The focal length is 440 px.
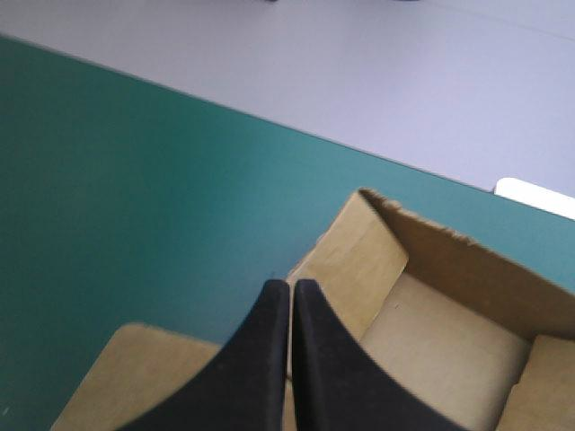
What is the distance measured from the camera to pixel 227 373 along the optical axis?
0.07m

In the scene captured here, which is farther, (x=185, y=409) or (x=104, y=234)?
(x=104, y=234)

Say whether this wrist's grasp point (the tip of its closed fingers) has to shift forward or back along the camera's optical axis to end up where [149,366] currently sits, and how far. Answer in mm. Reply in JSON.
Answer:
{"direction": "forward", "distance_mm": 324}

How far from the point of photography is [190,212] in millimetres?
549

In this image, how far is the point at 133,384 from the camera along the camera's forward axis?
0.44m

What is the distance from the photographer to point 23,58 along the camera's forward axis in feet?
2.24

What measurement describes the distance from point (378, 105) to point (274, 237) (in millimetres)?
859

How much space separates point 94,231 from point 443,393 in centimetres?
42.2

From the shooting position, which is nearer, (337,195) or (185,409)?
(185,409)

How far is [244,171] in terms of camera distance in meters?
0.59

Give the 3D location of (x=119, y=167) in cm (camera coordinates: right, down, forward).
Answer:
(-21.7, -3.5, 58.0)

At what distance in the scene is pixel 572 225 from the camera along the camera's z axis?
57.3 cm

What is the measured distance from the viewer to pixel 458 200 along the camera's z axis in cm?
58.3

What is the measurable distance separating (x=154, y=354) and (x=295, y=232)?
20.5 cm

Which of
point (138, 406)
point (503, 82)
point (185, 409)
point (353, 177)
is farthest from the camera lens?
point (503, 82)

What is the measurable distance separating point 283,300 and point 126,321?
0.42 meters

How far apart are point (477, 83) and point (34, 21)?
4.241 ft

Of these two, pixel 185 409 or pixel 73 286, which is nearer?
pixel 185 409

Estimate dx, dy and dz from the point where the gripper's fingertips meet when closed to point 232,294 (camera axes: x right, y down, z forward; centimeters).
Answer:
(-6.2, 7.9, 37.2)

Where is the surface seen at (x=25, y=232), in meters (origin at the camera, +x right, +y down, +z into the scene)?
(-0.304, 0.044, 0.523)

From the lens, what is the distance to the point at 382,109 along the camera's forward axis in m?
1.28

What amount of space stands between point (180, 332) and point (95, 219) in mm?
178

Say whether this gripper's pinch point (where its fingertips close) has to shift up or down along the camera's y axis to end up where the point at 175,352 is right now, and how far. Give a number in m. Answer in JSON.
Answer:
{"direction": "down", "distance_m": 0.129}

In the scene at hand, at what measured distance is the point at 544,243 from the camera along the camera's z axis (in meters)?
0.56

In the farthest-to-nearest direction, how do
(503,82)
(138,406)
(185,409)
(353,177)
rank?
(503,82)
(353,177)
(138,406)
(185,409)

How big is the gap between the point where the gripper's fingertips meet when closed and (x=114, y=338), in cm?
39.9

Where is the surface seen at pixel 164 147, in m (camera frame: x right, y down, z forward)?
(-0.165, -0.064, 0.604)
